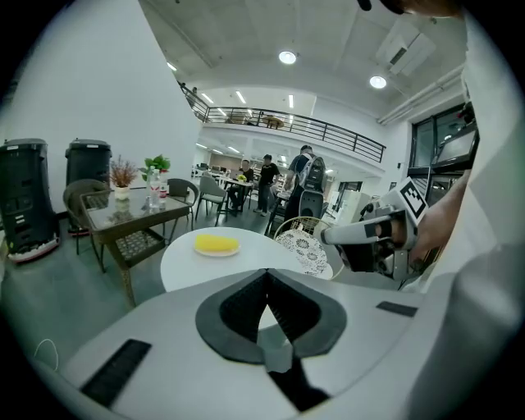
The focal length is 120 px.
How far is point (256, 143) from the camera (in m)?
4.740
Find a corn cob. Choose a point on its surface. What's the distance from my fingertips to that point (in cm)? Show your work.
Where the fingertips would meet: pixel (272, 265), depth ≈ 11.0 cm
Corn cob: pixel (217, 244), depth ≈ 41.9 cm
Forward = object depth − fingertip depth = 41.9 − 11.0 = 30.9 cm
Right of the fingertips ≈ -17.2 cm
Down from the fingertips ≈ 7.3 cm
Distance = √(forward² + right² + down²) = √(30.9² + (-17.2)² + 7.3²) = 36.1 cm
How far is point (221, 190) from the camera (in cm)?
183.8
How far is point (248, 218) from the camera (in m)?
2.830
